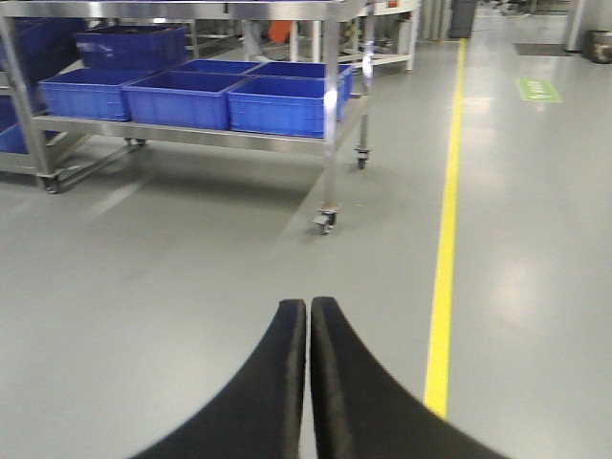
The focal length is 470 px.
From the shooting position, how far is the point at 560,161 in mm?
2649

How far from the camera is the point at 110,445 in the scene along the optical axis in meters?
1.132

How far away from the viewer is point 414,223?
206.2 cm

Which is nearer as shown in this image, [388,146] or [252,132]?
[252,132]

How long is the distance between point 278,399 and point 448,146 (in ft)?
9.765

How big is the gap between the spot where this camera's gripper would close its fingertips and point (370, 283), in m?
1.598

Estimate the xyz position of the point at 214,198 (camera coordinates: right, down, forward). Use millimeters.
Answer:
(-443, -74, 2318)

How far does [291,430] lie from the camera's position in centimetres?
6.5

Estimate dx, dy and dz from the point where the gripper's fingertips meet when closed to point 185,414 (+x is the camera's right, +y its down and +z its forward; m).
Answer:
(-0.304, 0.479, 1.086)

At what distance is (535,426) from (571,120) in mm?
2705

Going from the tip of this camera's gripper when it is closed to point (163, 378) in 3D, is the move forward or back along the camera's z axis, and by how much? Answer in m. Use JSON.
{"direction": "forward", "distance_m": 1.195}

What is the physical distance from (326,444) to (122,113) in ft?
7.604

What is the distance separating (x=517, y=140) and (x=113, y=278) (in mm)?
2463

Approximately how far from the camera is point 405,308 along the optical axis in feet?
5.127

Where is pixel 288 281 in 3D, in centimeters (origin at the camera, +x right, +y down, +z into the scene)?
(-6.2, 24.6, 170.9)

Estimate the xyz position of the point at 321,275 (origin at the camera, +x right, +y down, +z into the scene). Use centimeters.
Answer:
(6.0, 22.9, 173.4)

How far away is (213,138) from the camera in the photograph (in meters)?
2.005

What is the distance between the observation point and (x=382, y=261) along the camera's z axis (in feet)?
5.928

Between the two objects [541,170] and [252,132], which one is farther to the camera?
[541,170]

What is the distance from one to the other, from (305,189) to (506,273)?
3.399 feet

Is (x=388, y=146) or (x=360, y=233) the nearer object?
(x=360, y=233)

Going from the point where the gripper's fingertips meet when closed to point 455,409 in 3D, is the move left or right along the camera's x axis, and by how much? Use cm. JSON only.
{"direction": "right", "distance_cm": 38.2}

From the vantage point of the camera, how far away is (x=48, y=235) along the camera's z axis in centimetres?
202.9

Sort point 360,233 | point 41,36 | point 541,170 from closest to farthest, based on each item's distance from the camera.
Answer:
1. point 360,233
2. point 41,36
3. point 541,170

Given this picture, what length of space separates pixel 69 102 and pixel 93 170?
0.512 metres

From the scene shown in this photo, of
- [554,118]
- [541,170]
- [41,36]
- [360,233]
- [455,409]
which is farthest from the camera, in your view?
[554,118]

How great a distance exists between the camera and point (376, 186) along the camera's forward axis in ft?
7.879
